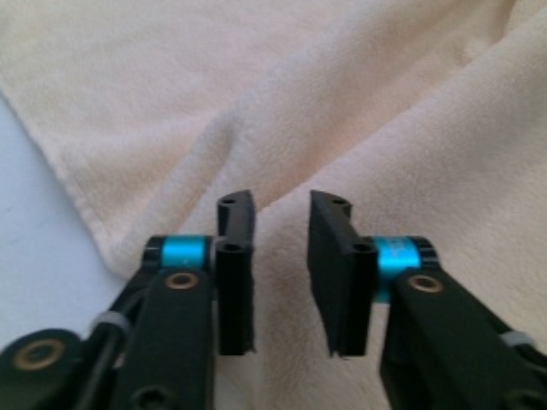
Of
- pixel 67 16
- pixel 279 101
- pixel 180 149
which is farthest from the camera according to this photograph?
pixel 67 16

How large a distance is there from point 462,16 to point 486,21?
1.5cm

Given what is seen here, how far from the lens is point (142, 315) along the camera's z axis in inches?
2.35

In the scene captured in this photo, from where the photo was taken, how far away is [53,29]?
242 mm

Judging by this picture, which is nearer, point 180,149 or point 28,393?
point 28,393

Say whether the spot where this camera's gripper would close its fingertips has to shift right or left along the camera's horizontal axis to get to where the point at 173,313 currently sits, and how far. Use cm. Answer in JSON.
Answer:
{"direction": "left", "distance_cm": 1.7}

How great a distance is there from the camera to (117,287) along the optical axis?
145 mm

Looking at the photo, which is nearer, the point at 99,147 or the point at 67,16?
the point at 99,147

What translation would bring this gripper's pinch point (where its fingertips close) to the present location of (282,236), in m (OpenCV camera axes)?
(0.002, 0.003, 0.006)

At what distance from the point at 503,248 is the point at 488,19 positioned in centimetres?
14.4

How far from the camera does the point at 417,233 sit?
0.147m

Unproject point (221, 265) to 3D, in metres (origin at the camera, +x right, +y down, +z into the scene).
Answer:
(-0.011, 0.012, 0.075)

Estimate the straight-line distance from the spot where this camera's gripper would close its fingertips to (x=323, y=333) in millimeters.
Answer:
36

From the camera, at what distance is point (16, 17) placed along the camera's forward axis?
0.251 metres

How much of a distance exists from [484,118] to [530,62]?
0.134 feet

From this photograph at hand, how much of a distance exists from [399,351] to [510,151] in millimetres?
141

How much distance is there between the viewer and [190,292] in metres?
0.066

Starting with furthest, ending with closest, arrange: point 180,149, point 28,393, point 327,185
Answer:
point 180,149 > point 327,185 > point 28,393

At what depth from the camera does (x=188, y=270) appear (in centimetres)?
7.3

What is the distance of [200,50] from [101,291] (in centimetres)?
15.5

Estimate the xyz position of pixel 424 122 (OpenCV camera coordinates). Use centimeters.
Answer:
(6.0, -3.3, 15.3)

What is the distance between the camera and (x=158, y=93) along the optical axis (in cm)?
20.6

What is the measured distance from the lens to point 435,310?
0.214 ft

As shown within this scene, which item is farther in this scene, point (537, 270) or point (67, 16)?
point (67, 16)

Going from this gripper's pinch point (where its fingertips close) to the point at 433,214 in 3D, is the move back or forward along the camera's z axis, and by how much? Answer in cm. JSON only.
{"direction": "forward", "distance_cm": 3.8}

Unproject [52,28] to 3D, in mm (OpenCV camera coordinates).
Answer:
(-152, -122, 243)

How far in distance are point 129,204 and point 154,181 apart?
16 millimetres
